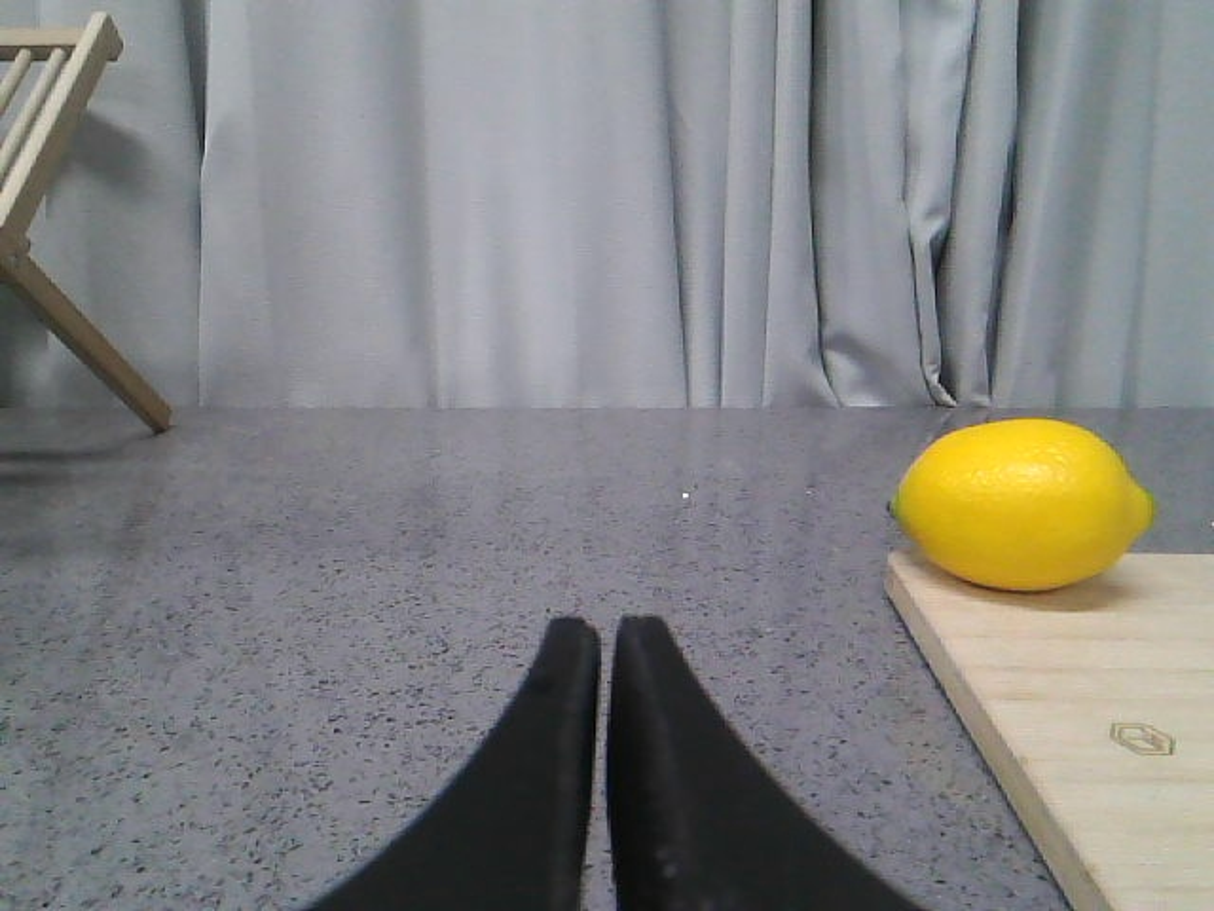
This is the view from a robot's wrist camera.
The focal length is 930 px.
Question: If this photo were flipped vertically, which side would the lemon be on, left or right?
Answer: right

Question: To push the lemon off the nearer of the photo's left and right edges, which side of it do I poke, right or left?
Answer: left

